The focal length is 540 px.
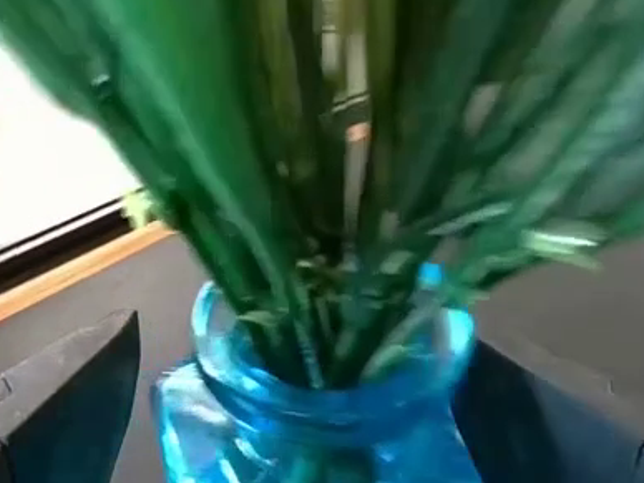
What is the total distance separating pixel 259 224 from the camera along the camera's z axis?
74 millimetres

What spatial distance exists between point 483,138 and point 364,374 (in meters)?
0.044

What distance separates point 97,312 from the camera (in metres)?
0.288

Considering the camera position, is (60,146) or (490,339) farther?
(60,146)

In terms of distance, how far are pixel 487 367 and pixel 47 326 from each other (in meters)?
0.262

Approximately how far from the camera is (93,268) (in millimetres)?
323

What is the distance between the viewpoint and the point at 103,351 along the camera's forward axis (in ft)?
0.265

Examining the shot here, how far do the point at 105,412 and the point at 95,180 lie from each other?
2383mm

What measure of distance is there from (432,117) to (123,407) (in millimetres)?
70

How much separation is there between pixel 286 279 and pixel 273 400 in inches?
0.98

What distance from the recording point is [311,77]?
66mm

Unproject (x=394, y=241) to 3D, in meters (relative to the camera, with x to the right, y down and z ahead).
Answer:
(0.010, 0.000, 0.080)

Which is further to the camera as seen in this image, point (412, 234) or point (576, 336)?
point (576, 336)

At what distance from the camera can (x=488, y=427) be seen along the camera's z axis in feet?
0.303

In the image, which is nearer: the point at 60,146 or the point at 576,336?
the point at 576,336

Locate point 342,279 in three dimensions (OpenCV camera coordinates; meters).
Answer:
(0.003, 0.006, 0.084)

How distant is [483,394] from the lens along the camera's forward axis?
0.307ft

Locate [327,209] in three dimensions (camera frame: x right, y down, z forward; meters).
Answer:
(0.001, -0.004, 0.078)

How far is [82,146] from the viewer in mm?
2532

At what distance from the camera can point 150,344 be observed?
0.268 metres

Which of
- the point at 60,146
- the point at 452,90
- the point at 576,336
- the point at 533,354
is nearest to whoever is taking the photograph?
the point at 452,90

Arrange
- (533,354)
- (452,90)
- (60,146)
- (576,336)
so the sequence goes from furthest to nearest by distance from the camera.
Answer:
(60,146)
(576,336)
(533,354)
(452,90)
